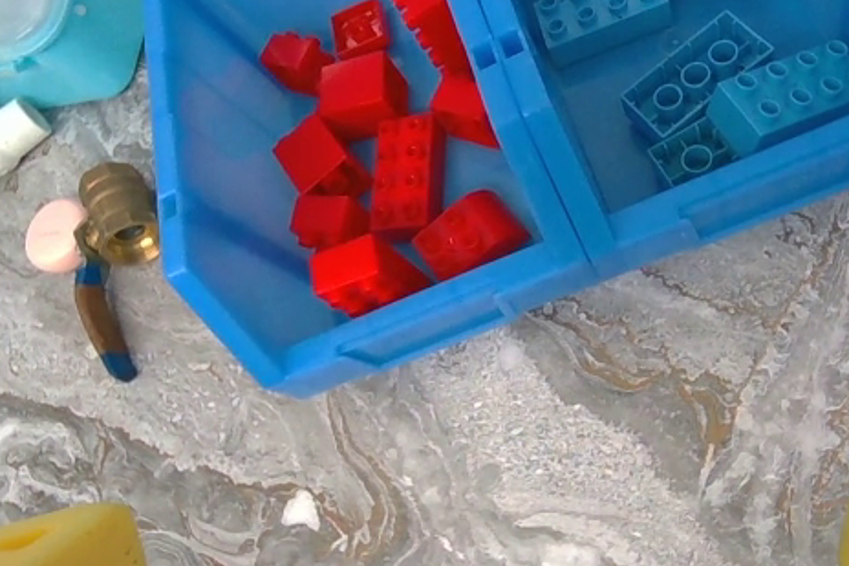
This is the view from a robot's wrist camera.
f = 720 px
Prompt: If the camera had to face away from the brass fitting, which way would it rotate, left or right?
Response: right

Prompt: If x increases rightward in the image, is the image x of the brass fitting minus the image x of the blue brick at (796,94) negative or positive?
Response: negative

Prompt: The blue brick at (796,94) would fall on which page of a book spread, right or left, if the image is printed mirrored?
Response: left

Prompt: If the robot must leave behind whichever item appears nearer the top of the photo, which of the blue brick at (796,94) or the brass fitting does it take?
Response: the brass fitting

